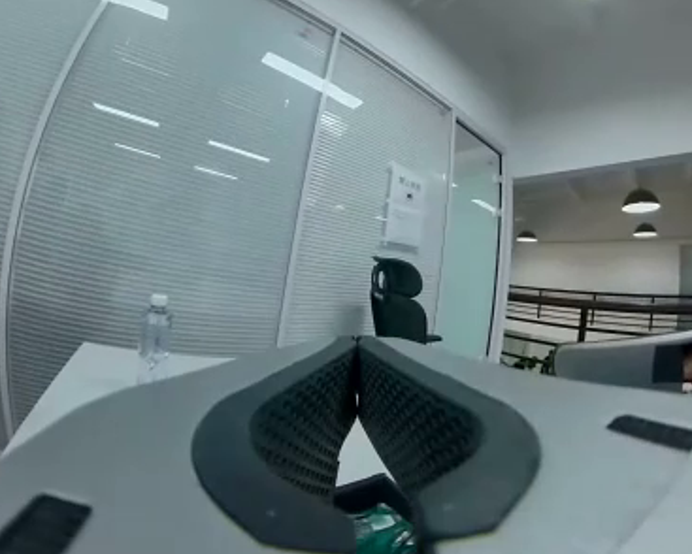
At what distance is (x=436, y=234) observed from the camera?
1.773m

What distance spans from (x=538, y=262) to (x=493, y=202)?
4161 mm

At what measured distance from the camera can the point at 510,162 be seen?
2317 mm

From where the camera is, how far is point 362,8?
1.241 m

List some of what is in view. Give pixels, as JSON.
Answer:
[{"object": "green tissues", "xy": [381, 537]}]

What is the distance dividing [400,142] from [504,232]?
56.00 inches

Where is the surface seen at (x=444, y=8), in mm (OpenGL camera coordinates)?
(873, 2279, -1664)

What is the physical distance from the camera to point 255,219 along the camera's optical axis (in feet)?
3.657

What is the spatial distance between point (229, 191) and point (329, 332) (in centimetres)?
78.8

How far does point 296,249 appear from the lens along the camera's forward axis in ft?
4.041

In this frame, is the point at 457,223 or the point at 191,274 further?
the point at 457,223

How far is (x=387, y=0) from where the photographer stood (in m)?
1.328

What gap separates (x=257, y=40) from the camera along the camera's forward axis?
3.153 feet

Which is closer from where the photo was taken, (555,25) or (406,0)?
(406,0)

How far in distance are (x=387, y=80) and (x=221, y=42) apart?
3.230 feet

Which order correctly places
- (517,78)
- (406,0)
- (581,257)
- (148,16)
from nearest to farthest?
(148,16) → (406,0) → (517,78) → (581,257)

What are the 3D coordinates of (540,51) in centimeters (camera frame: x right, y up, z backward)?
(204.8, 219.3, -194.0)

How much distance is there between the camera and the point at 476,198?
2.063 m
